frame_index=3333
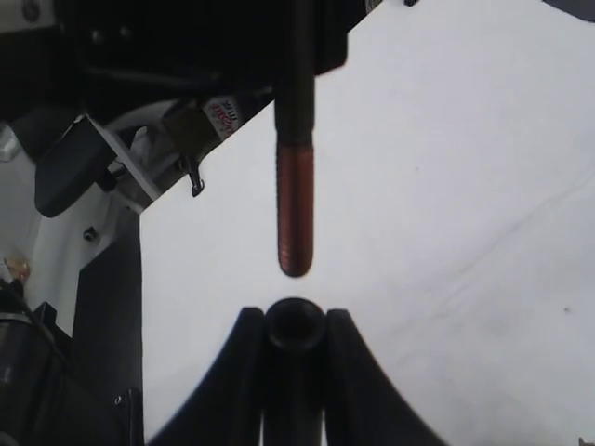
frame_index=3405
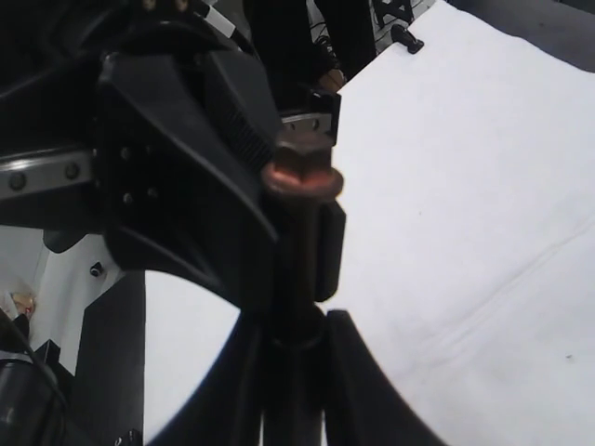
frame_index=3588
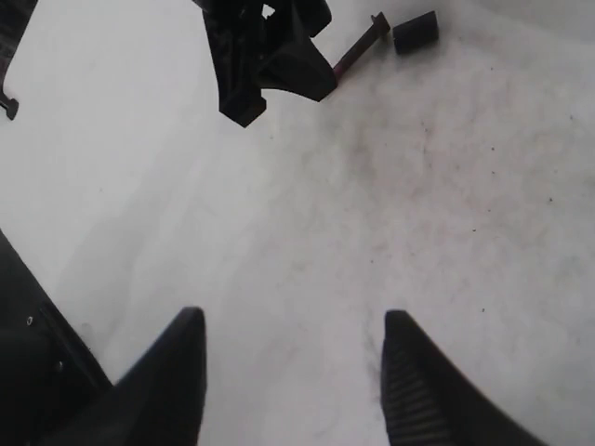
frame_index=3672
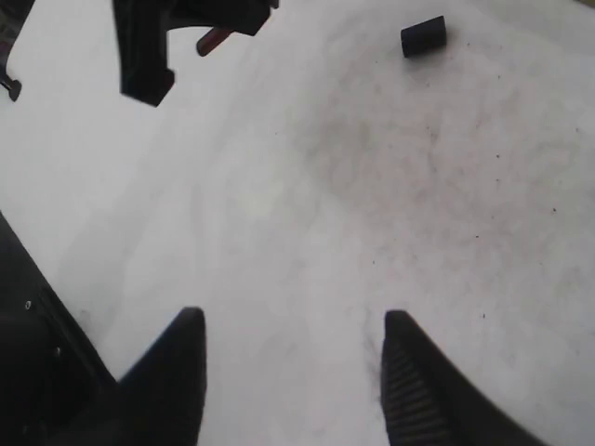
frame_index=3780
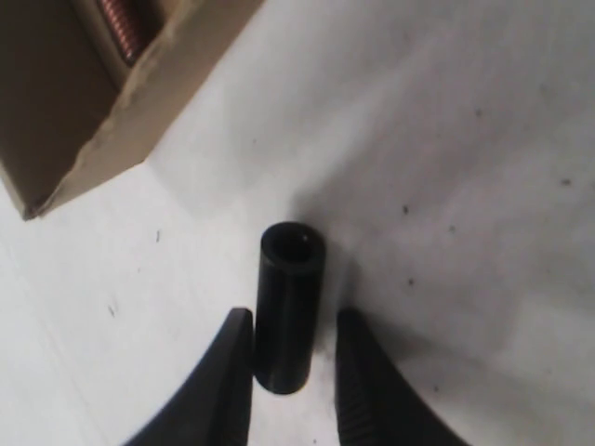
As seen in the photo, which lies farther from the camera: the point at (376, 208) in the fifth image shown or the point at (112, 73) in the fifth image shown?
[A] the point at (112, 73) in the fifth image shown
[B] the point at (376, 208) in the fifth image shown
[A]
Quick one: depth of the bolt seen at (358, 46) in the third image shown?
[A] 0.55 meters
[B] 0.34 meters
[B]
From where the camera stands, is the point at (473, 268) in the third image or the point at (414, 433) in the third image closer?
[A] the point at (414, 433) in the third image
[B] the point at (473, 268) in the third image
[A]
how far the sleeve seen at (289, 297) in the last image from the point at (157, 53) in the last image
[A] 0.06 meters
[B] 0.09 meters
[A]
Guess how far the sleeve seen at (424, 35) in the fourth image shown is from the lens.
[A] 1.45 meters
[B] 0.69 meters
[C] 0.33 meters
[C]
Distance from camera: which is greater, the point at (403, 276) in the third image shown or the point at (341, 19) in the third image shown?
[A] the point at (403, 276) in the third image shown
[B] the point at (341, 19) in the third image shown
[B]
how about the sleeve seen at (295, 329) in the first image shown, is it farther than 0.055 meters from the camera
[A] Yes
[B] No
[A]
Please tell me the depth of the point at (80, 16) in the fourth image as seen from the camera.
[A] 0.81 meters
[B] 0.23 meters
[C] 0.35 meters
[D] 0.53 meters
[D]
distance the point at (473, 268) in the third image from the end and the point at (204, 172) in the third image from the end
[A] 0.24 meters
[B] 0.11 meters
[A]
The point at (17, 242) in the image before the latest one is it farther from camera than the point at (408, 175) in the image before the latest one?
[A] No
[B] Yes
[B]
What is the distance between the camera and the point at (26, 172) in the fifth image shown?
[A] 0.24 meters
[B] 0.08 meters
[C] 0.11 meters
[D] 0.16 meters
[C]
